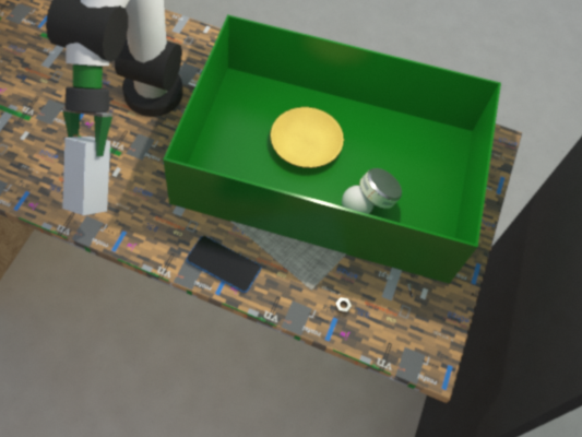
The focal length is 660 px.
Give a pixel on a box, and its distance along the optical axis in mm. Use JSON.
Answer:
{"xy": [85, 176], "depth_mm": 1224}

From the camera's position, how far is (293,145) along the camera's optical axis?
1.48 metres

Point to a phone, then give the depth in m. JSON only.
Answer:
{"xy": [224, 263], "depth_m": 1.322}

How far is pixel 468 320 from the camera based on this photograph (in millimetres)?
1323

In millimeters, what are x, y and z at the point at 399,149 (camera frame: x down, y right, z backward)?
(-157, 243, -1503)

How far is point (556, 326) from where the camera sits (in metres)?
1.21

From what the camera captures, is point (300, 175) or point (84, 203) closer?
point (84, 203)

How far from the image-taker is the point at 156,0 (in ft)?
4.10

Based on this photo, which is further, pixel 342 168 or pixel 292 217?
pixel 342 168

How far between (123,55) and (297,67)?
39.3 cm

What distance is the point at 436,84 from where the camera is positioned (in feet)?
4.75

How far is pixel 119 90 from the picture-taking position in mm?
1517

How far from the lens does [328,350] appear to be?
50.26 inches

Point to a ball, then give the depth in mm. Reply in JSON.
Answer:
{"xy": [356, 200], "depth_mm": 1356}

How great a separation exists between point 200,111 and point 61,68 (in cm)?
39.1

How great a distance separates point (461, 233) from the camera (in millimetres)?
1356

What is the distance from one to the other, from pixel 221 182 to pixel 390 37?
1820 mm

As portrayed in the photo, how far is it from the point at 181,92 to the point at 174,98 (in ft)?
0.11

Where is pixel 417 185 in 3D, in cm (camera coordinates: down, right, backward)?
(-7.3, 27.6, -146.1)

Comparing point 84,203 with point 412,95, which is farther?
point 412,95
